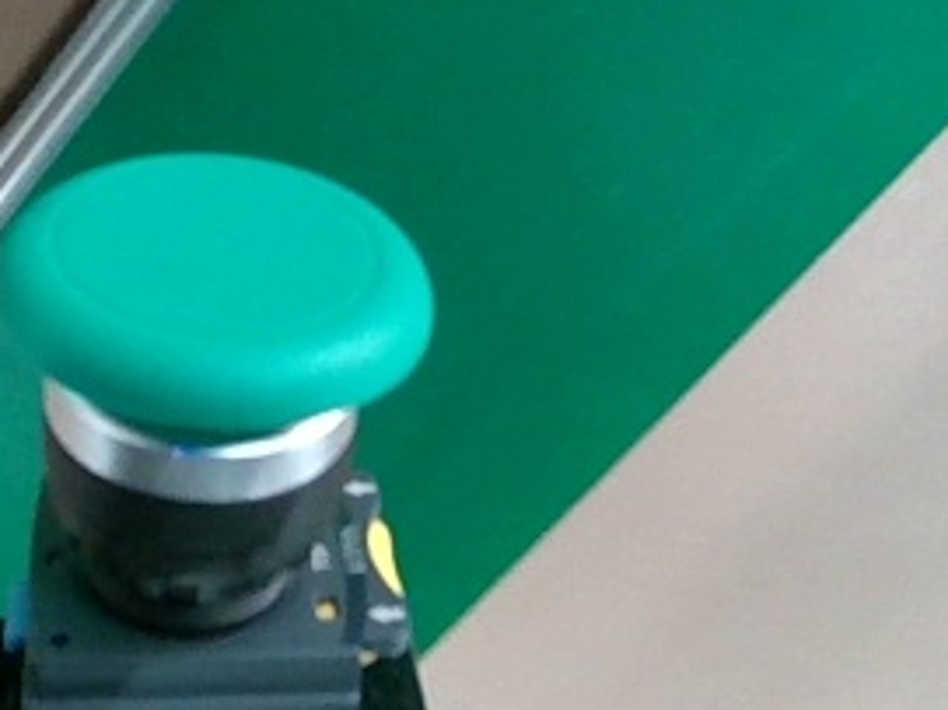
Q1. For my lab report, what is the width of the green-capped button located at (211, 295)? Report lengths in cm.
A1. Approximately 4 cm

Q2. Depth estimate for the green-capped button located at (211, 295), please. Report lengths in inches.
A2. Approximately 5 in

